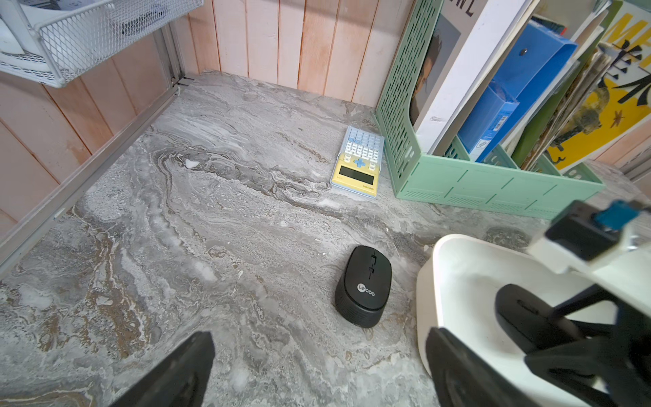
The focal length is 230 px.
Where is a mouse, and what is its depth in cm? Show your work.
Position in the image: (362, 290)
Edge pixels: (350, 321), (378, 250)
Apparent size = √((378 − 350)² + (321 − 250)²) = 76 px
Real size ≈ 8.9 cm
Depth = focal length × real size / apparent size = 230 × 8.9 / 76 = 26.9 cm
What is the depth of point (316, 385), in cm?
21.9
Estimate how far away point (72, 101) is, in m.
0.342
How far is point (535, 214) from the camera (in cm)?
41.3
